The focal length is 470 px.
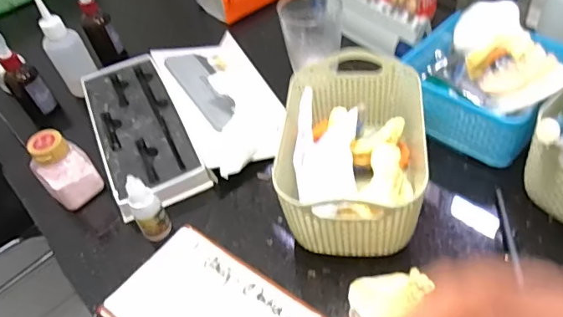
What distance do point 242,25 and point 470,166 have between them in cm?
49.1

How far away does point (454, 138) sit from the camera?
44.1 cm

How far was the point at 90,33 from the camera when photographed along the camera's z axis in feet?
2.35

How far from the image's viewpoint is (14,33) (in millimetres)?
906

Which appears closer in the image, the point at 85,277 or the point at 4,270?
the point at 85,277

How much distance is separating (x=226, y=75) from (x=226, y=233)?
0.538 ft

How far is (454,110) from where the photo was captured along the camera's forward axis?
0.42 metres

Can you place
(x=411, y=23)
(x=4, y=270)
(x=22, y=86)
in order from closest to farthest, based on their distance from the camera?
(x=411, y=23) → (x=22, y=86) → (x=4, y=270)

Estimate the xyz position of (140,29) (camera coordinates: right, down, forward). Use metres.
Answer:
(-0.341, -0.315, 1.171)

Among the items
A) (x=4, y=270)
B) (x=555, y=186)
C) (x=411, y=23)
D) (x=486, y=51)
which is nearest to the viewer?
(x=555, y=186)

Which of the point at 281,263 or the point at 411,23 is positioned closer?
the point at 281,263

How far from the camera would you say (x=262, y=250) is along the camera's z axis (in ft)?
1.34

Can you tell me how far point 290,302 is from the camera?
1.151 feet

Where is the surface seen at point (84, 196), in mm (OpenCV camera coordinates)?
(-189, 36, 466)

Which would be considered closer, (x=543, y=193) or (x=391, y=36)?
(x=543, y=193)

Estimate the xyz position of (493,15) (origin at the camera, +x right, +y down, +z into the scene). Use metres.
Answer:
(0.186, -0.125, 0.398)

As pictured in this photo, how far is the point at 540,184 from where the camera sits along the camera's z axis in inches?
14.62

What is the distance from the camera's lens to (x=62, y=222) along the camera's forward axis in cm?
46.2

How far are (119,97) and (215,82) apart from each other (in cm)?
13.1

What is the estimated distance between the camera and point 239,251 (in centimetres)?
40.7

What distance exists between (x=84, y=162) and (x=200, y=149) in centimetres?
10.7

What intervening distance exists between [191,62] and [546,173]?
0.39 meters

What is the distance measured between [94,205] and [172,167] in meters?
0.09
